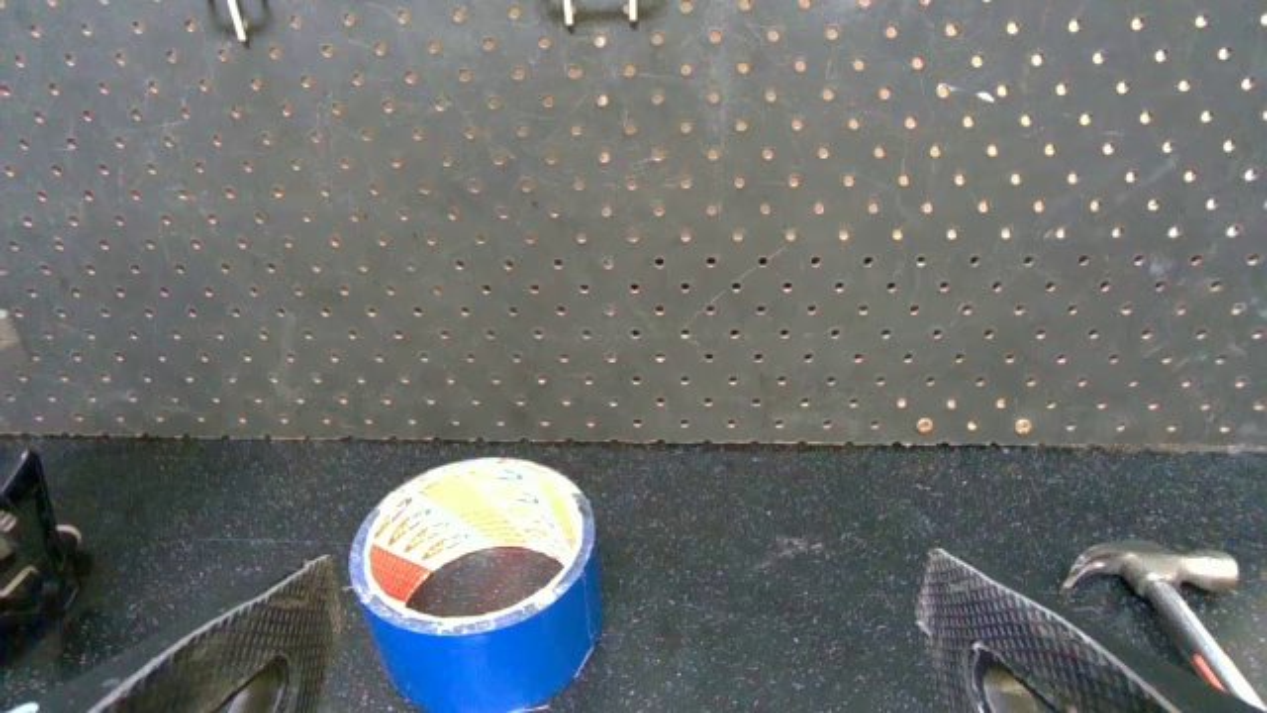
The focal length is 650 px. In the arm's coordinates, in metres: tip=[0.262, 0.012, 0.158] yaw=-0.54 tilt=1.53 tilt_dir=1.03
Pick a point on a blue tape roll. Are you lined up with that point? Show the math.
Blue tape roll: at (476, 583)
Spot straight below the gripper: below the picture
Offset right in the picture: about -0.075 m
Offset up in the picture: about 0.127 m
Picture right, in the arm's axes = (cos(yaw), sin(yaw)) = (cos(-0.54), sin(-0.54)) = (0.858, -0.514)
Picture up, in the arm's axes = (-sin(yaw), cos(yaw)) = (0.514, 0.858)
Move = offset right * picture right + offset up * picture up = -0.075 * (0.858, -0.514) + 0.127 * (0.514, 0.858) = (0.001, 0.148) m
New position = tip + move = (0.262, 0.012) + (0.001, 0.148) = (0.263, 0.160) m
Distance to move = sqrt(0.001^2 + 0.148^2) = 0.148 m
Lined up (within 0.02 m)? 0.148 >= 0.02, so no
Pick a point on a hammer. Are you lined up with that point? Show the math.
Hammer: at (1169, 583)
Spot straight below the gripper: below the picture
Offset right in the picture: about 0.210 m
Offset up in the picture: about 0.112 m
Picture right, in the arm's axes = (cos(yaw), sin(yaw)) = (cos(-0.54), sin(-0.54)) = (0.858, -0.514)
Picture up, in the arm's axes = (-sin(yaw), cos(yaw)) = (0.514, 0.858)
Move = offset right * picture right + offset up * picture up = 0.210 * (0.858, -0.514) + 0.112 * (0.514, 0.858) = (0.238, -0.012) m
New position = tip + move = (0.262, 0.012) + (0.238, -0.012) = (0.500, 0.000) m
Distance to move = sqrt(0.238^2 + (-0.012)^2) = 0.238 m
Lined up (within 0.02 m)? 0.238 >= 0.02, so no
